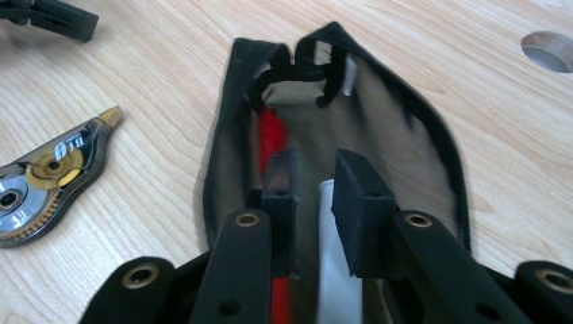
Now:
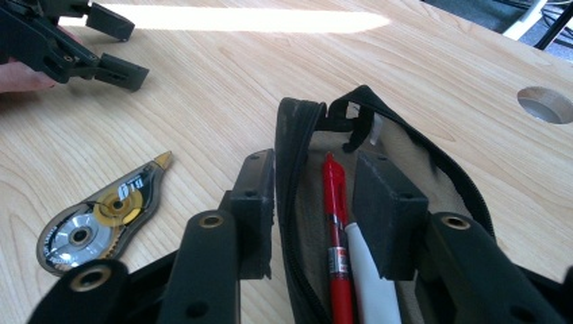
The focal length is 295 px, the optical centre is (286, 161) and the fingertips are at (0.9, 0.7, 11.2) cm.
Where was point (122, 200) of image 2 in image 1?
[59, 160]
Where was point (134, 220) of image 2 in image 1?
[71, 182]
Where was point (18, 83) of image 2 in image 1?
out of view
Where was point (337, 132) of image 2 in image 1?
[307, 83]
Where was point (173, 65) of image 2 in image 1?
[131, 13]
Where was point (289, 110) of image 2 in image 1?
[242, 52]
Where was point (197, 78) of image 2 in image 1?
[157, 27]
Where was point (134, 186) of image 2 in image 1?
[73, 145]
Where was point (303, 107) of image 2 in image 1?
[256, 47]
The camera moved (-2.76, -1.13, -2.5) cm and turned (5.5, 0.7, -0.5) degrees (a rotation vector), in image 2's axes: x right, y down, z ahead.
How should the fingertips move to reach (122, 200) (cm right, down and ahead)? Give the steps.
Match in image 1: (59, 160)
Lens distortion: small
With the camera's turn undone = (59, 160) rotated by (-5.5, -0.7, 0.5) degrees = (52, 186)
Shift in x = 52 - 122 = -70 px
Pixels from centre = 52 - 286 = -234 px
Depth = (focal length · move right - pixels from centre · move ahead) / shift = (295 · (-2.76) - (-234) · (-2.5)) / (-70) = (-814.2 - 585) / (-70) = -1399.2 / (-70) = 20.0 cm
Right of the camera = (x - centre x) · depth / focal length = (122 - 286) · 20.0 / 295 = -11.1 cm
Down from the camera = (y - centre y) · depth / focal length = (200 - 161) · 20.0 / 295 = 2.6 cm
From the fingertips = (right, down, depth) - fingertips = (-11.1, 2.6, 20.0) - (0.9, 0.7, 11.2) = (-12.0, 1.9, 8.8) cm
Between the fingers? no
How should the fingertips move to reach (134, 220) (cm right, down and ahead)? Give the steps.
Match in image 1: (71, 182)
Lens distortion: small
With the camera's turn undone = (71, 182) rotated by (-5.5, -0.7, 0.5) degrees = (63, 209)
Shift in x = 63 - 134 = -71 px
Pixels from centre = 63 - 286 = -223 px
Depth = (focal length · move right - pixels from centre · move ahead) / shift = (295 · (-2.76) - (-223) · (-2.5)) / (-71) = (-814.2 - 557.5) / (-71) = -1371.7 / (-71) = 19.3 cm
Right of the camera = (x - centre x) · depth / focal length = (134 - 286) · 19.3 / 295 = -9.9 cm
Down from the camera = (y - centre y) · depth / focal length = (220 - 161) · 19.3 / 295 = 3.9 cm
From the fingertips = (right, down, depth) - fingertips = (-9.9, 3.9, 19.3) - (0.9, 0.7, 11.2) = (-10.8, 3.2, 8.1) cm
Between the fingers? no
